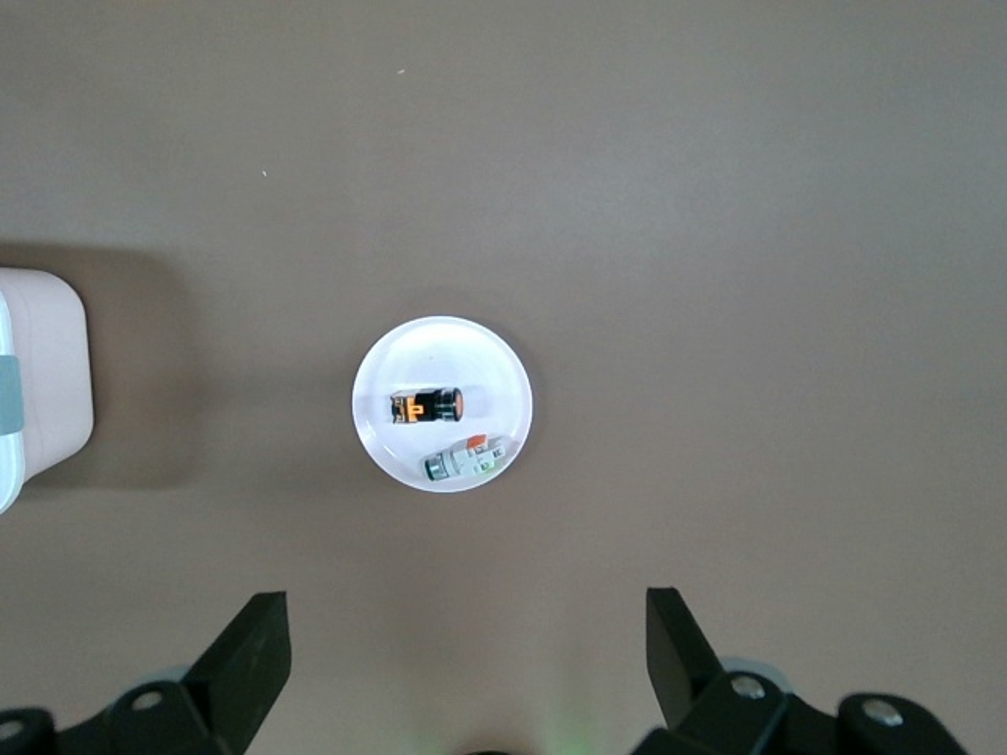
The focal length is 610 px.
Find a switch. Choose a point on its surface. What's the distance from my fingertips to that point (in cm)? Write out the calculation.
Where the fingertips would meet: at (467, 601), depth ≈ 16.4 cm
Switch: at (428, 406), depth ≈ 60.4 cm
Ahead = object depth - fingertip depth = 60.4 - 16.4 = 44.0 cm
Right of the fingertips ≈ -6.7 cm
Down from the fingertips ≈ -3.4 cm
Distance = √(ahead² + right² + down²) = √(44.0² + (-6.7)² + (-3.4)²) = 44.6 cm
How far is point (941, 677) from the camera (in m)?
0.69
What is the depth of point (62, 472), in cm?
65.8
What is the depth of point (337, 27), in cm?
57.9
